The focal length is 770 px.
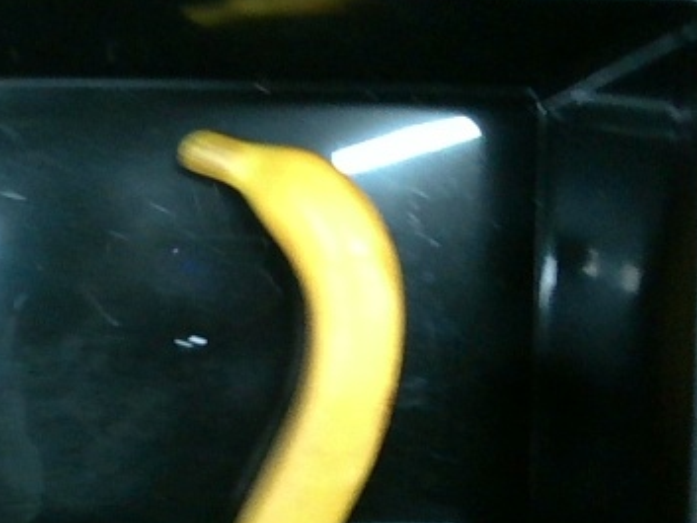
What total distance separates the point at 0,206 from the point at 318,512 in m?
0.18

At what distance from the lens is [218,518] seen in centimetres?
32.0

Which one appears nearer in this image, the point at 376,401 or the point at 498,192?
the point at 376,401

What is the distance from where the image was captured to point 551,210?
0.34 m

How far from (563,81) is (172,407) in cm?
21.0

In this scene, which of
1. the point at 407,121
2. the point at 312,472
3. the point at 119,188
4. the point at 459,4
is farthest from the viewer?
the point at 407,121

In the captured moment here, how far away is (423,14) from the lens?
25.8cm

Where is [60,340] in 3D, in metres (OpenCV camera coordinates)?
(-0.121, 0.033, 0.307)

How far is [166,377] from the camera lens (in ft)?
1.03

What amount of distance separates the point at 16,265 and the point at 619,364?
9.39 inches

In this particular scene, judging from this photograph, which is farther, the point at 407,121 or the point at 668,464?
the point at 407,121

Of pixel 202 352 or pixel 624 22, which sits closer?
pixel 624 22

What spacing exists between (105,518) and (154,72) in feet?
0.62

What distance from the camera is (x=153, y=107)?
0.31 meters

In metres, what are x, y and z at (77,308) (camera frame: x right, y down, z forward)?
(-0.113, 0.020, 0.308)

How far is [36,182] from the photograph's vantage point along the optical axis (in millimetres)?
304

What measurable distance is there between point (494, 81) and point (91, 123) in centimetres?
16.9

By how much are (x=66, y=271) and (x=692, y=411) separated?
0.771ft

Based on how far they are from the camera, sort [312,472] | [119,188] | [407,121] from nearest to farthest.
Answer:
1. [312,472]
2. [119,188]
3. [407,121]

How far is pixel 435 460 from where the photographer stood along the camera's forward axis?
33.7 cm

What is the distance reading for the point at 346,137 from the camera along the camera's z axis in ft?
1.08

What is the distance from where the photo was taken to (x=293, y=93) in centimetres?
32.4

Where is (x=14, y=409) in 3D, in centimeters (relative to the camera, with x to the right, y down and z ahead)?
(-14.0, 6.2, 30.3)
